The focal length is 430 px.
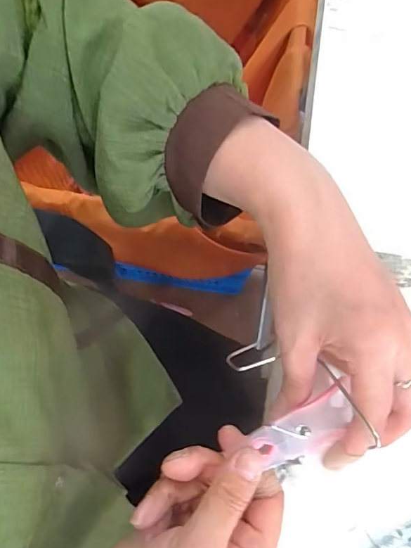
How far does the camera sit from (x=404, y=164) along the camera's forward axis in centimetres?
30.5

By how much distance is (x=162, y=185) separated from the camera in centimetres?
27.8

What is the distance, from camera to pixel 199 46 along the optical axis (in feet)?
0.766

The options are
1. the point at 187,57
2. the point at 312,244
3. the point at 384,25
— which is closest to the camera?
the point at 312,244

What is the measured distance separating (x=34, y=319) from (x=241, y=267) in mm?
501

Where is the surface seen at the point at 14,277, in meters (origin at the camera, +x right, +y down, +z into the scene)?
(-0.095, 0.005, 0.227)

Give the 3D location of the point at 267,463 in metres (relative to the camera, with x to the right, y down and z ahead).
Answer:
(0.034, 0.103, 0.217)

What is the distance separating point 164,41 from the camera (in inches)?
9.16

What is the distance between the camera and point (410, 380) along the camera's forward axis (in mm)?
204

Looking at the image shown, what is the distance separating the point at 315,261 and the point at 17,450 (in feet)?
0.558

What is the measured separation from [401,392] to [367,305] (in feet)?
0.170

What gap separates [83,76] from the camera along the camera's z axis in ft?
0.836

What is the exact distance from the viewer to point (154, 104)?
22.9cm

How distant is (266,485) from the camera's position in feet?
0.720

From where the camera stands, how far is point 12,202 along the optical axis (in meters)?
0.238

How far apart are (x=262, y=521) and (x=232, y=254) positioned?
1.680 ft

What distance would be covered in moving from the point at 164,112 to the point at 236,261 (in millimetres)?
478

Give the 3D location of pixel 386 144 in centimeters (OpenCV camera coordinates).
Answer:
(13.2, -8.9, 31.3)

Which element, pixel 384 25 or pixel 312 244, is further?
pixel 384 25

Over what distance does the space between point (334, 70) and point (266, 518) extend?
301 mm

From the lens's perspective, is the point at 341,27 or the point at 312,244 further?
the point at 341,27

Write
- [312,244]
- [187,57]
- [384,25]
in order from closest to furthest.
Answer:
[312,244], [187,57], [384,25]
